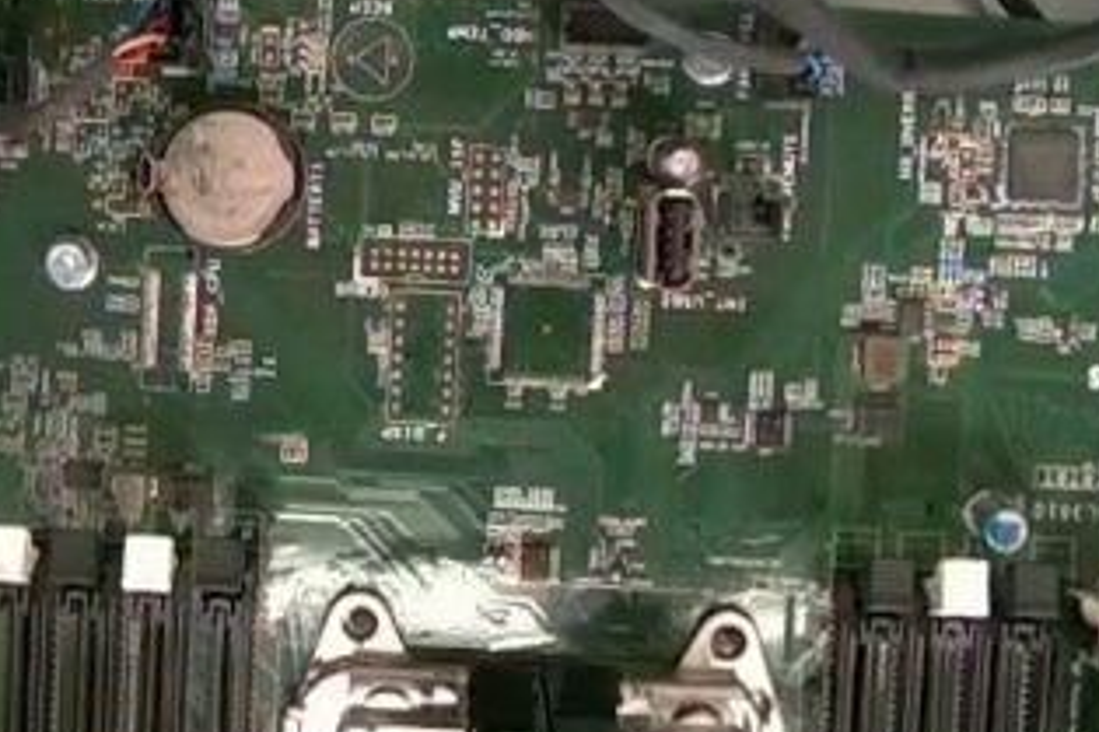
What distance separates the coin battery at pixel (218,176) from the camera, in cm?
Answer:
approximately 20cm
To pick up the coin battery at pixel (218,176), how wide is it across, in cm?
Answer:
approximately 2cm
